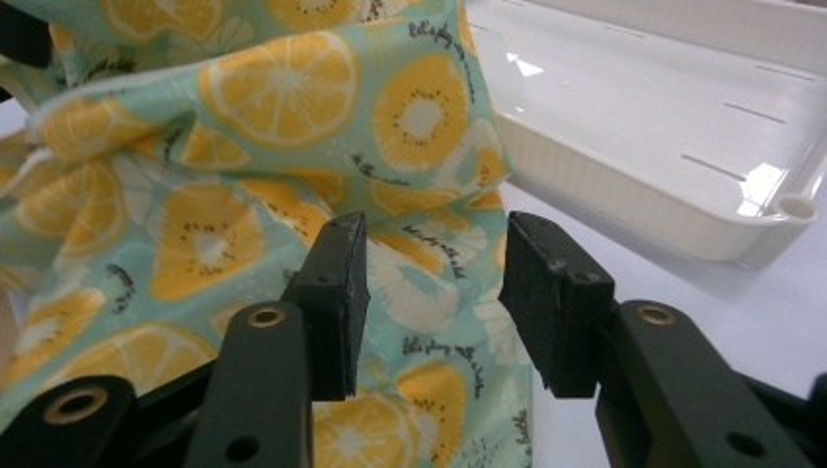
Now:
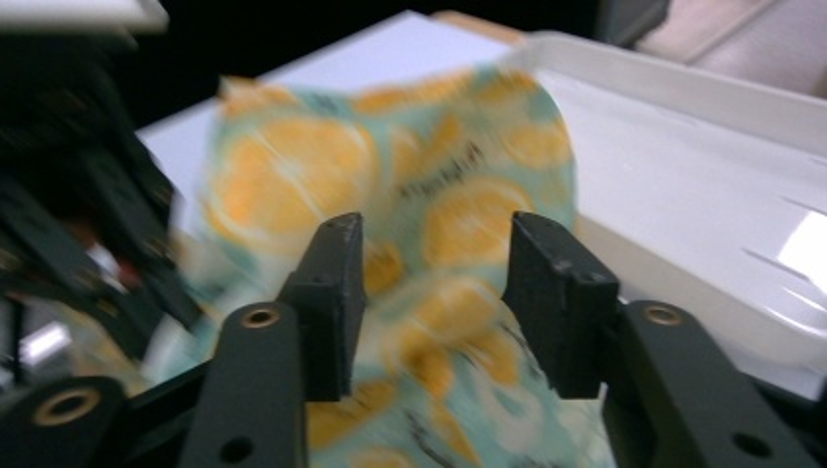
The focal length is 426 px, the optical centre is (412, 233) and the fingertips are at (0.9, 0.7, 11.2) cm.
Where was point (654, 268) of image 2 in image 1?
[586, 171]
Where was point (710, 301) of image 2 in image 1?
[642, 201]
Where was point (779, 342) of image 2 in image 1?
[708, 237]
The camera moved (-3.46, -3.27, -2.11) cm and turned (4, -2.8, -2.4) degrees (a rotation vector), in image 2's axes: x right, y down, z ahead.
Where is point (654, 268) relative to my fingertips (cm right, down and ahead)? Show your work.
Same point in image 1: (586, 171)
Lens distortion: small
Corrected for the turn = (586, 171) rotated by (-4, 2.8, 2.4) degrees = (611, 208)
Shift in y = 208 - 268 = -60 px
Pixels from centre = 208 - 233 = -25 px
Depth = (focal length · move down - pixels from centre · move ahead) / shift = (426 · (-3.27) - (-25) · (-2.11)) / (-60) = (-1393.02 - 52.75) / (-60) = -1445.77 / (-60) = 24.1 cm
Right of the camera ≈ 13.9 cm
Down from the camera ≈ 2.0 cm
Offset = (right, down, depth) - fingertips = (13.9, 2.0, 24.1) - (0.9, 0.7, 11.2) = (13.0, 1.3, 12.9) cm
Is that point where the fingertips would close? no
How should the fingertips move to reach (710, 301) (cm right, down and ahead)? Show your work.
Same point in image 1: (642, 201)
Lens distortion: small
Corrected for the turn = (642, 201) rotated by (-4, 2.8, 2.4) degrees = (670, 241)
Shift in y = 241 - 301 = -60 px
Pixels from centre = 241 - 233 = 8 px
Depth = (focal length · move down - pixels from centre · move ahead) / shift = (426 · (-3.27) - 8 · (-2.11)) / (-60) = (-1393.02 - (-16.88)) / (-60) = -1376.14 / (-60) = 22.9 cm
Right of the camera ≈ 16.3 cm
Down from the camera ≈ 3.7 cm
Offset = (right, down, depth) - fingertips = (16.3, 3.7, 22.9) - (0.9, 0.7, 11.2) = (15.4, 3.0, 11.7) cm
Is that point where the fingertips would close? no
